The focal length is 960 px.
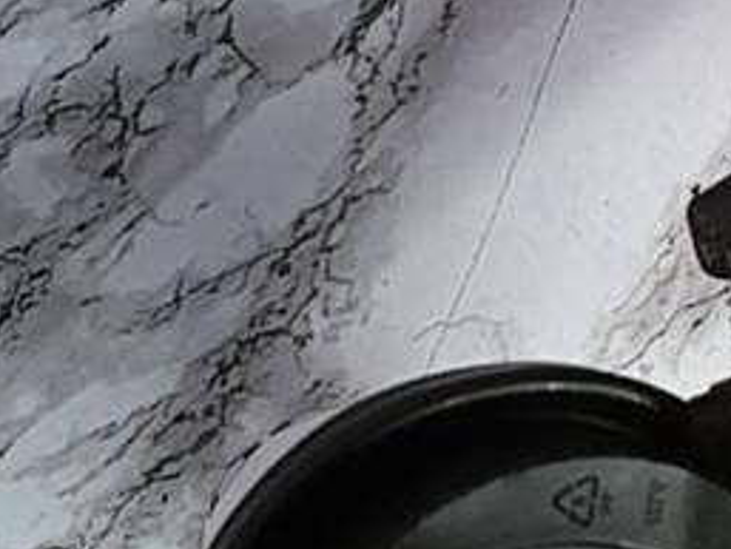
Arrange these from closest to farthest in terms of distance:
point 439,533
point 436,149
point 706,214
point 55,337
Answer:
point 439,533 < point 706,214 < point 55,337 < point 436,149

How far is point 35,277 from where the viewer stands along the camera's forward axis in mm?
206

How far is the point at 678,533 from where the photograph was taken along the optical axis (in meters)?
0.106

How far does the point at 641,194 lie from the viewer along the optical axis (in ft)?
0.799

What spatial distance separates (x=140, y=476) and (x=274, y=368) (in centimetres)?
3.9

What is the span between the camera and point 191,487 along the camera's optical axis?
0.212 meters

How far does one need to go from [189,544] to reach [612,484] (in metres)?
0.133

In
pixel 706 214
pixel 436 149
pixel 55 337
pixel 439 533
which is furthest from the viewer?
pixel 436 149

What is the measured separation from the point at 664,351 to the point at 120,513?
14.0cm

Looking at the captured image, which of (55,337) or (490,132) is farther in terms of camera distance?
(490,132)

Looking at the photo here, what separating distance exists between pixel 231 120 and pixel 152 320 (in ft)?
0.162

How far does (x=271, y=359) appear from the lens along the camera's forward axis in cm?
21.8

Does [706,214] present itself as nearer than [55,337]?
Yes

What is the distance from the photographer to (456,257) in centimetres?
23.0

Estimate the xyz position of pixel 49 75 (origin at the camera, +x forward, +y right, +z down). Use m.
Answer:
(0.209, -0.073, -0.044)

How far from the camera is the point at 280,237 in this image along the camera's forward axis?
0.721 ft

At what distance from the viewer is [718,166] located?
250 mm

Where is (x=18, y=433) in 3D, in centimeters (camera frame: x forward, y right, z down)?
(20.3, -7.6, 3.7)

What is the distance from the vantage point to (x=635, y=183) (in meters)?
0.243

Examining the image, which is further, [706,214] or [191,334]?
[191,334]

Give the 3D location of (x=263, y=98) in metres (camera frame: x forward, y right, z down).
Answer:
(0.221, -0.024, -0.041)

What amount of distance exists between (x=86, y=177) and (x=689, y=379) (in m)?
0.160

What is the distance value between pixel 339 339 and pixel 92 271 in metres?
0.058
